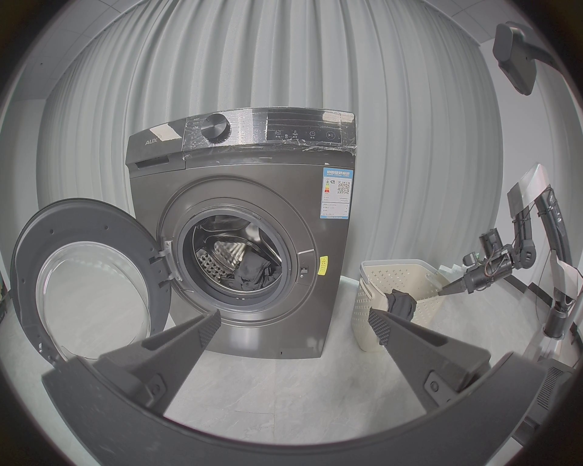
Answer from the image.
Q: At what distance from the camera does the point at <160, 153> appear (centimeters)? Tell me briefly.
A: From the viewpoint of this photo, the point at <160, 153> is 28.0 cm away.
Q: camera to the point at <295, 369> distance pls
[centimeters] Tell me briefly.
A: The depth of the point at <295, 369> is 51.1 cm.
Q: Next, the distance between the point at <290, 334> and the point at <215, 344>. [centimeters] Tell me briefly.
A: A string stretched from the point at <290, 334> to the point at <215, 344> would measure 32.3 cm.
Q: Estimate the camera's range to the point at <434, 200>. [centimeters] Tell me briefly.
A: The point at <434, 200> has a depth from the camera of 88.2 cm.
